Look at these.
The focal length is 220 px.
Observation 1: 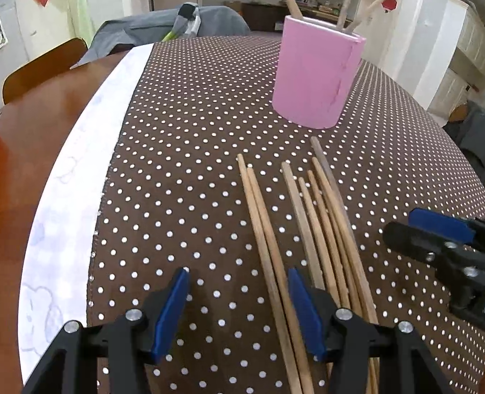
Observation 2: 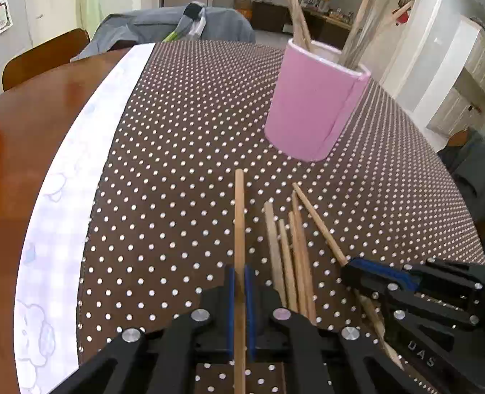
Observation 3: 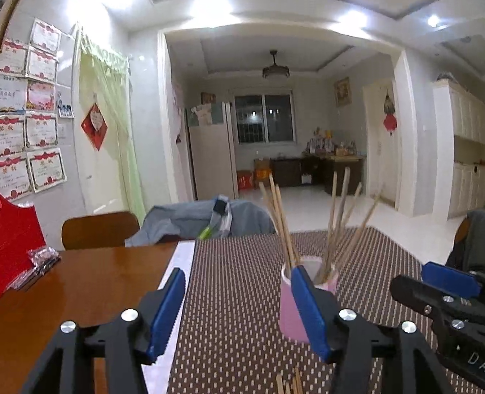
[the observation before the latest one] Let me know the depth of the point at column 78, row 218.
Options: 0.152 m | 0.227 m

0.152 m

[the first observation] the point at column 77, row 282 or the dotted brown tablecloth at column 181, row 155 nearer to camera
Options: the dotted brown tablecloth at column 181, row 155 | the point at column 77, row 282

the point at column 77, row 282

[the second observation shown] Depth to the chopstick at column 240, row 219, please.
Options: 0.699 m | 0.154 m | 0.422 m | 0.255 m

0.154 m

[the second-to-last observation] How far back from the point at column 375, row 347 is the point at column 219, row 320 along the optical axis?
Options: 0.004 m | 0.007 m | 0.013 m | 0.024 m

0.024 m

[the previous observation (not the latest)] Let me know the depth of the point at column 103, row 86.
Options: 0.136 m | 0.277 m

0.277 m

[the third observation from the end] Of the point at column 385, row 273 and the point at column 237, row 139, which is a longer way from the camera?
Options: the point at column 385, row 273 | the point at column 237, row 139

the point at column 237, row 139

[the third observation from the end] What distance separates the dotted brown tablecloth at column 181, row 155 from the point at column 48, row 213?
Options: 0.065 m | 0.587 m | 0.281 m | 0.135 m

0.135 m

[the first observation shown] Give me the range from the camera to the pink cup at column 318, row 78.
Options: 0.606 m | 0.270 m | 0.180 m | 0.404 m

0.180 m

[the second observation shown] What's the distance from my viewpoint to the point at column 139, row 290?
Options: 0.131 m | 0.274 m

0.131 m

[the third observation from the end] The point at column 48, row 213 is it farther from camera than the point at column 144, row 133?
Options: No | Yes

No

